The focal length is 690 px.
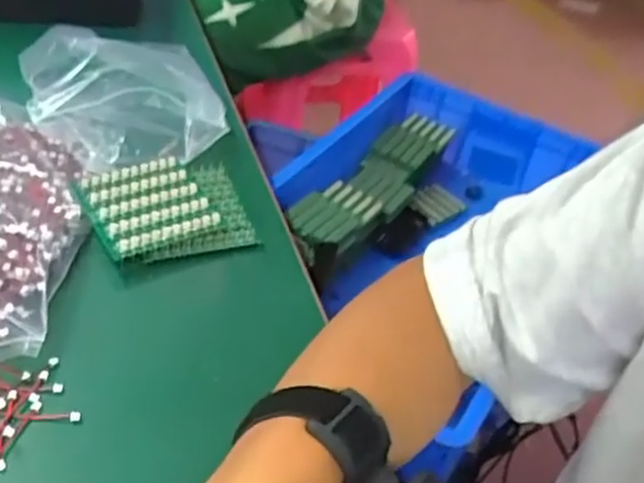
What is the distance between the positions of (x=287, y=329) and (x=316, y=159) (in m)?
0.625

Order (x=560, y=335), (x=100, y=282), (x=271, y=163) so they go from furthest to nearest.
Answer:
(x=271, y=163), (x=100, y=282), (x=560, y=335)

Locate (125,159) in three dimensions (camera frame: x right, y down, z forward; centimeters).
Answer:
(-14.8, -6.2, 51.0)

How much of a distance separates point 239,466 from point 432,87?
1059mm

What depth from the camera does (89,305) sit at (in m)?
0.415

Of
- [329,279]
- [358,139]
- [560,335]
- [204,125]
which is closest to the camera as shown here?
[560,335]

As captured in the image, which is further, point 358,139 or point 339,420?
point 358,139

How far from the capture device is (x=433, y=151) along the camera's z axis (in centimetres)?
120.2

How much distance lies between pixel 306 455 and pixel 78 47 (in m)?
0.357

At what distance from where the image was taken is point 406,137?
3.941 feet

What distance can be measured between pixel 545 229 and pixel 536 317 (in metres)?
0.043

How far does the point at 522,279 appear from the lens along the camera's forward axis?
0.345 m

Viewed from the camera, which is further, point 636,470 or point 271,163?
point 271,163

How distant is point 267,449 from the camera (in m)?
0.289

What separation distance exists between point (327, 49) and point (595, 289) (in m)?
1.126

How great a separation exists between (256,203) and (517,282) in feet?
0.740

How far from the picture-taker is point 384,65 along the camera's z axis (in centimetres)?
157.1

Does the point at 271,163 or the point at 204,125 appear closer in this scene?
the point at 204,125

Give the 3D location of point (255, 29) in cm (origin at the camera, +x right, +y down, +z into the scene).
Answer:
(-12.0, -38.1, 122.9)

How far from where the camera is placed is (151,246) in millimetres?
452

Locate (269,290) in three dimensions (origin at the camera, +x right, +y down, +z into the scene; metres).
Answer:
(-0.036, 0.033, 0.463)

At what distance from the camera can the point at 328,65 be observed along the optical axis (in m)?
1.418

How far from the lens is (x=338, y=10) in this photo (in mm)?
1308
